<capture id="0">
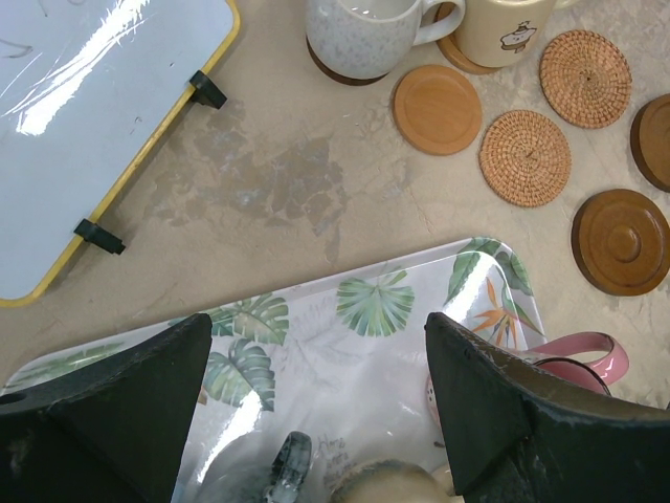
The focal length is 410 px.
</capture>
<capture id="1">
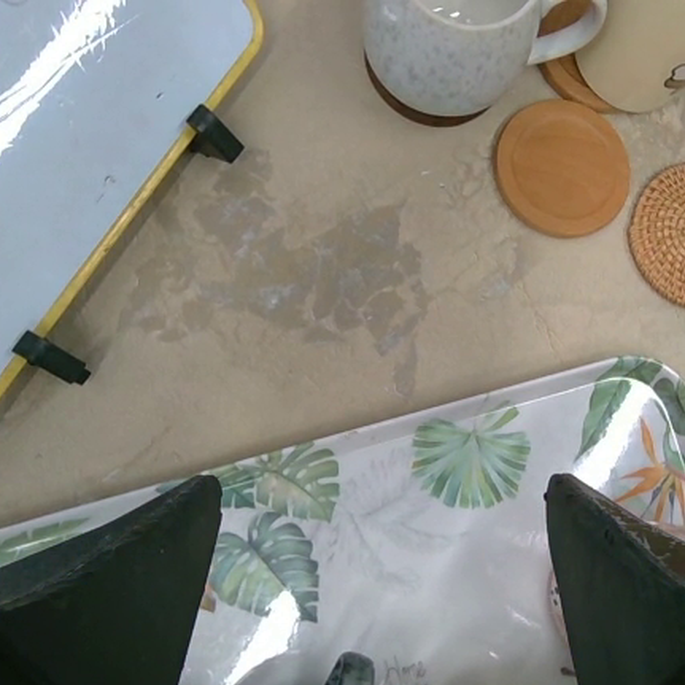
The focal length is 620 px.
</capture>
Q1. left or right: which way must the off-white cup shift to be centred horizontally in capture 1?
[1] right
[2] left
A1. [2] left

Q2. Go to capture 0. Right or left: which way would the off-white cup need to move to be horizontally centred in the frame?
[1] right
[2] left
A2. [2] left

